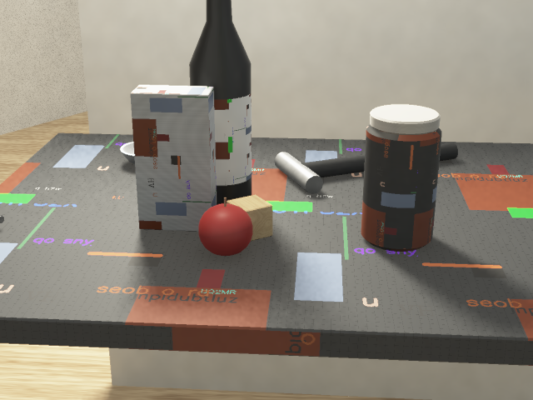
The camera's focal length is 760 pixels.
> Please estimate how far pixel (251, 33) lies from pixel (435, 377). Measure in centimeters. Roughly is fine. Reply in plain English.
Around 84 centimetres, point to point.
> The box at (173, 155) is how far from the camera, in centimeters? Roughly is fine. Reply in plain English.
Depth: 89 centimetres.
> How far is pixel (294, 180) from me, looking through this camera, in centimeters? Roughly is fine. Reply in plain English.
The depth is 107 centimetres.
> Please report the distance between the lens and the jar at (400, 177). Measure in centimeters. Roughly is fine. Reply in plain English.
Depth: 83 centimetres.
> Pixel (435, 137): less than 50 centimetres from camera? True or false?
false
